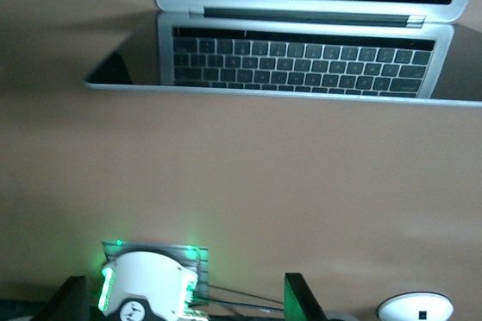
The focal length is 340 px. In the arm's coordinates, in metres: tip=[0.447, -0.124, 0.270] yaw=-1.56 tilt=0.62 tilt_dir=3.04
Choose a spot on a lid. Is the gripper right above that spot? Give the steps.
Lid: pixel (293, 58)
Going straight down, the gripper lands at: (217, 52)
Gap right in the image ≈ 0.073 m
Gap up in the image ≈ 0.023 m
Image right, in the arm's axes = (cos(yaw), sin(yaw)) = (cos(-1.56), sin(-1.56)) = (0.011, -1.000)
Image up, in the arm's axes = (-sin(yaw), cos(yaw)) = (1.000, 0.011)
Move = gap right × image right + gap up × image up = 0.073 × (0.011, -1.000) + 0.023 × (1.000, 0.011) = (0.024, -0.073) m
Target = tip + move = (0.447, -0.124) + (0.024, -0.073) = (0.471, -0.197) m
Distance to move = √(0.024² + (-0.073)²) = 0.077 m
Lined up (within 0.02 m)? 0.077 ≥ 0.02, so no
